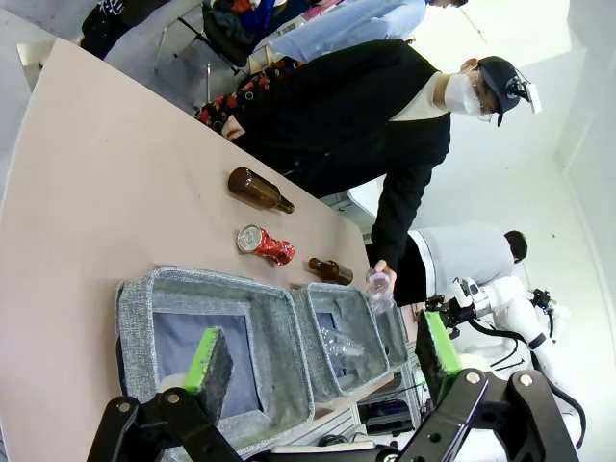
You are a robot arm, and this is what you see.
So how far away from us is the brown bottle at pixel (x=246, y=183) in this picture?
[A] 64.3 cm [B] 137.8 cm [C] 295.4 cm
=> A
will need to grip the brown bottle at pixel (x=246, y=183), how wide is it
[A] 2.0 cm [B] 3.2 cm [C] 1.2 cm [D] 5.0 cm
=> D
